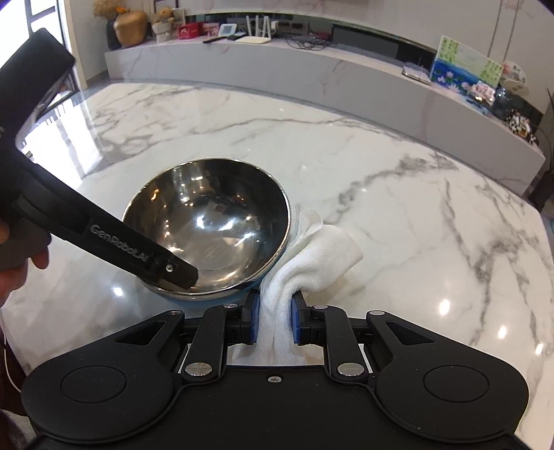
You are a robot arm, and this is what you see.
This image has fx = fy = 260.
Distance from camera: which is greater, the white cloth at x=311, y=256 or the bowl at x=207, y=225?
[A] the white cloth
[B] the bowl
[B] the bowl
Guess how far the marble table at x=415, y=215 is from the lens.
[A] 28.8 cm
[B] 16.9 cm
[A] 28.8 cm
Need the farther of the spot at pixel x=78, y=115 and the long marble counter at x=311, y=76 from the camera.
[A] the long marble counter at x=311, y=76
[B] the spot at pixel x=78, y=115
[A] the long marble counter at x=311, y=76
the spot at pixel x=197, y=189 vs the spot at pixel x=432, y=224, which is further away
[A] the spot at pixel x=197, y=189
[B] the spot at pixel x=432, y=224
[B] the spot at pixel x=432, y=224
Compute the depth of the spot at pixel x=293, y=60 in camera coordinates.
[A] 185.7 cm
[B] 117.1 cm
[B] 117.1 cm
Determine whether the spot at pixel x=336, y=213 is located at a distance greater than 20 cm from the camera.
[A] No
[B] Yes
[B] Yes
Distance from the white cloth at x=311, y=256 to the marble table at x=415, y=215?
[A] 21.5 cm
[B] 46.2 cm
[A] 21.5 cm
